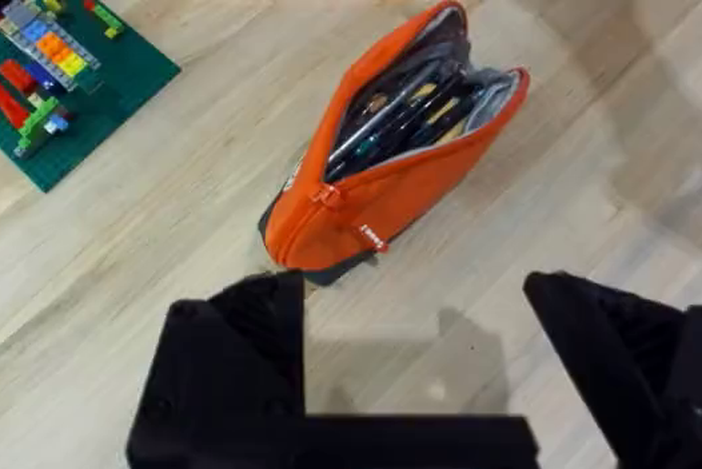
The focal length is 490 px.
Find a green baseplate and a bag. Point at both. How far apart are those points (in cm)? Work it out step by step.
Green baseplate: at (138, 68), depth ~ 43.9 cm
Bag: at (332, 219), depth ~ 31.7 cm
Offset in the image plane ~ 22.1 cm
Depth offset = 43.9 - 31.7 = 12.2 cm
Straight-line distance = sqrt(offset in the image plane**2 + depth offset**2) = sqrt(22.1**2 + 12.2**2) = 25.2 cm
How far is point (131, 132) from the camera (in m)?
0.425
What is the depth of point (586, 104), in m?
0.419
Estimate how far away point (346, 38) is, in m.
0.445
